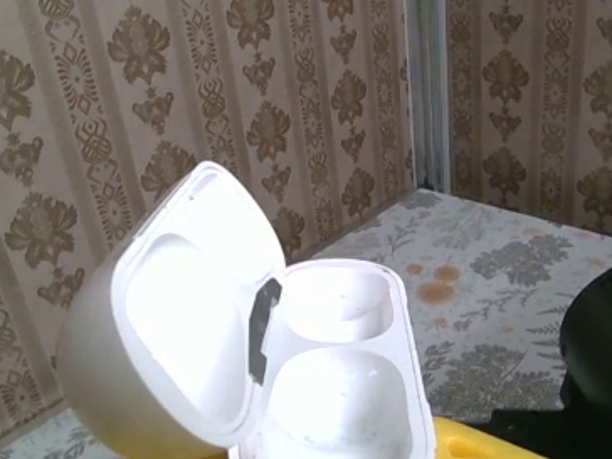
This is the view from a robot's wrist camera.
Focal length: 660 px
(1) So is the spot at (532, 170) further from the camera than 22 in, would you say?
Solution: Yes.
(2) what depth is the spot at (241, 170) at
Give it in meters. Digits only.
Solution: 0.755
